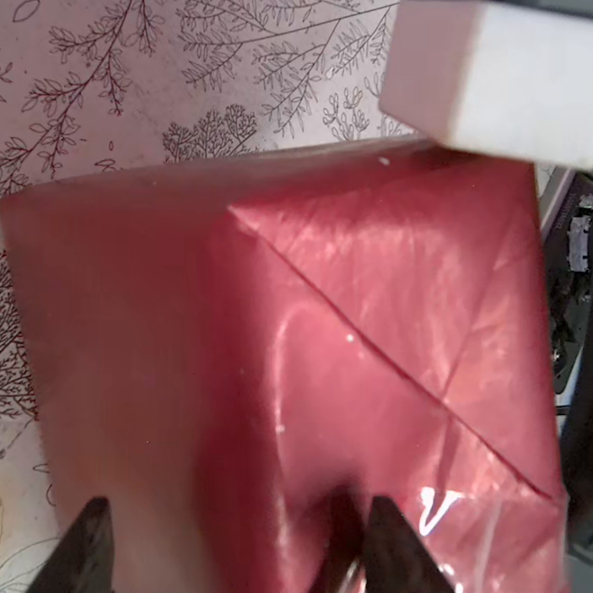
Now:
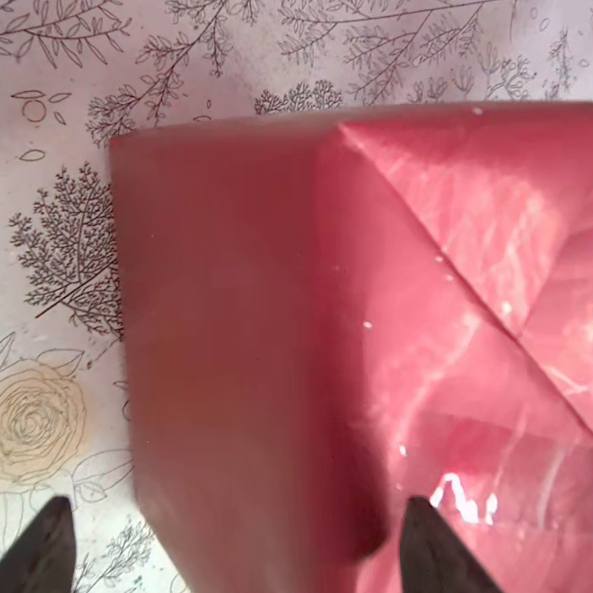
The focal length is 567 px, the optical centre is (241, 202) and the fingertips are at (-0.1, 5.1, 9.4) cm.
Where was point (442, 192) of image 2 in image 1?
[350, 263]
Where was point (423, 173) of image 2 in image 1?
[329, 245]
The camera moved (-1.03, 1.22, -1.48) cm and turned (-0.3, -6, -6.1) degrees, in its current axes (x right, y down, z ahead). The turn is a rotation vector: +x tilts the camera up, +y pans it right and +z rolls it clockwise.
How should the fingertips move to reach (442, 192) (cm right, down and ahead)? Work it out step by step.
Same point in image 1: (350, 263)
Lens distortion: small
Corrected for the turn = (350, 263) rotated by (0.3, 6, 6.1) degrees = (406, 276)
Shift in y = 276 - 192 = 84 px
Pixels from centre = 276 - 202 = 74 px
Depth = (focal length * move down - pixels from centre * move ahead) / shift = (567 * 1.22 - 74 * (-1.48)) / 84 = (691.74 - (-109.52)) / 84 = 801.26 / 84 = 9.5 cm
Right of the camera = (x - centre x) * depth / focal length = (442 - 241) * 9.5 / 567 = 3.4 cm
Down from the camera = (y - centre y) * depth / focal length = (192 - 202) * 9.5 / 567 = -0.2 cm
Offset = (right, down, depth) - fingertips = (3.4, -0.2, 9.5) - (-0.1, 5.1, 9.4) = (3.5, -5.3, 0.1) cm
If I closed now, would that point be between the fingertips? no
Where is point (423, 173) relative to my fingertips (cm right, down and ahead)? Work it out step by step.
Same point in image 1: (329, 245)
Lens distortion: small
Corrected for the turn = (329, 245) rotated by (0.3, 6, 6.1) degrees = (386, 255)
Shift in y = 255 - 173 = 82 px
Pixels from centre = 255 - 202 = 53 px
Depth = (focal length * move down - pixels from centre * move ahead) / shift = (567 * 1.22 - 53 * (-1.48)) / 82 = (691.74 - (-78.44)) / 82 = 770.18 / 82 = 9.4 cm
Right of the camera = (x - centre x) * depth / focal length = (423 - 241) * 9.4 / 567 = 3.0 cm
Down from the camera = (y - centre y) * depth / focal length = (173 - 202) * 9.4 / 567 = -0.5 cm
Offset = (right, down, depth) - fingertips = (3.0, -0.5, 9.4) - (-0.1, 5.1, 9.4) = (3.1, -5.6, 0.0) cm
If I closed now, would that point be between the fingertips? no
